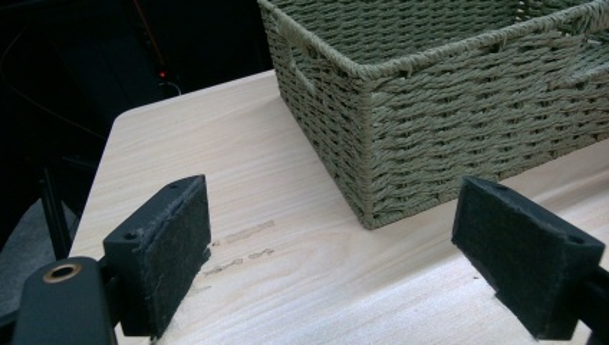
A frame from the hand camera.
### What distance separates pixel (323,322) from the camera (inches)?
Approx. 7.3 inches

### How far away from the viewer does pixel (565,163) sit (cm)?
Approx. 25.0 centimeters

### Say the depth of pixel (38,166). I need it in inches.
Approx. 35.8 inches

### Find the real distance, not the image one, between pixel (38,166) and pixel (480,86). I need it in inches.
Approx. 45.2 inches

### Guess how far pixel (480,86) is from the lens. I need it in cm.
Approx. 18.8 centimeters

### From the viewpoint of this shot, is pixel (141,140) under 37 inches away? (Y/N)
Y

